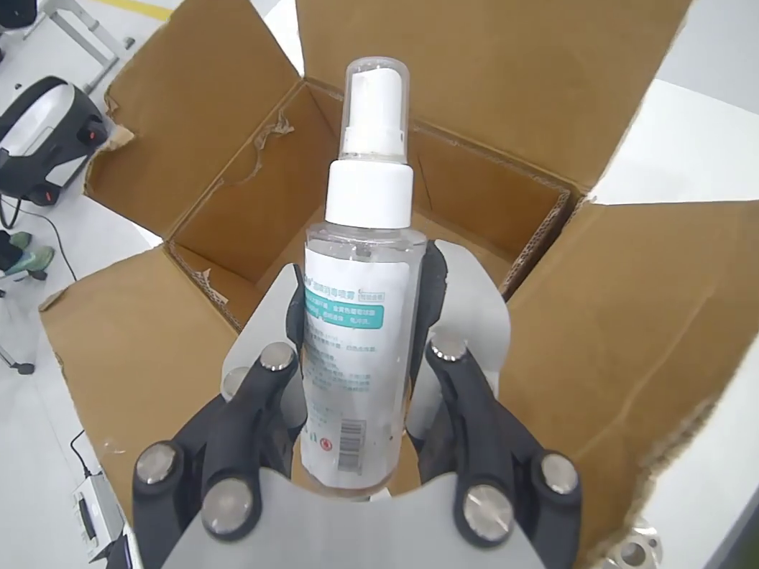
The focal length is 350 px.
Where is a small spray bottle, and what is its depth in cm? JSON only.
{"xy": [364, 255], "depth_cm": 9.2}
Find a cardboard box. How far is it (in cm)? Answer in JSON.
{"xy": [533, 57], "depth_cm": 20.1}
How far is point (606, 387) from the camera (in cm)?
14.7
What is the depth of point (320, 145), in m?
0.42
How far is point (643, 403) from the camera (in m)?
0.13
